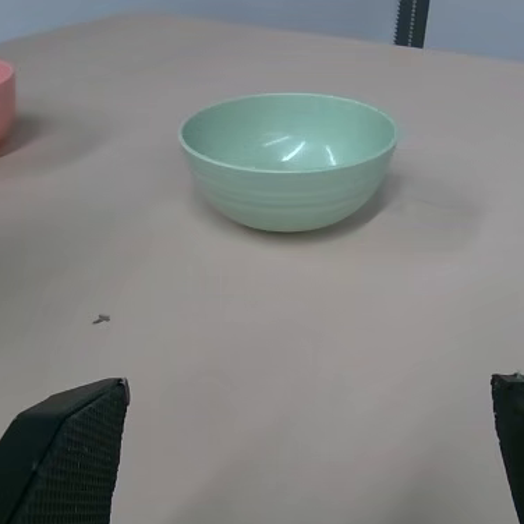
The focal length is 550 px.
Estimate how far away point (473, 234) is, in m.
0.34
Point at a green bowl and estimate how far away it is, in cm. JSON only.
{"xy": [289, 156], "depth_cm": 37.8}
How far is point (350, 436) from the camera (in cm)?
21.8
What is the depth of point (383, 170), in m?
0.31
